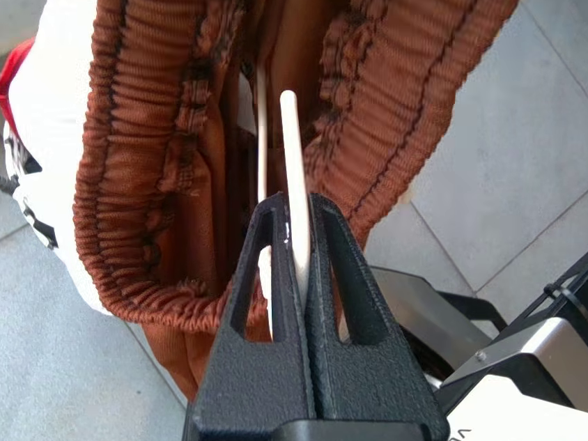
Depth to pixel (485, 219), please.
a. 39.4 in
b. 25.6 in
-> a.
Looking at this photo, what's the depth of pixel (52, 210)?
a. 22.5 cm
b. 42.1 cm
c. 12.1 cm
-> b.
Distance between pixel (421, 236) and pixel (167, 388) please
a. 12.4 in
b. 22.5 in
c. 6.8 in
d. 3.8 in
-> b.
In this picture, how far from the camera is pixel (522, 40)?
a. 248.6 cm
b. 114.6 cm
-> b.
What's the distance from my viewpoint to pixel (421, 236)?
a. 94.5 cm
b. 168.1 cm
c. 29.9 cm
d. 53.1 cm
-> a.
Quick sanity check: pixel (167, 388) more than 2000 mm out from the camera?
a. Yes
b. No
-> b.
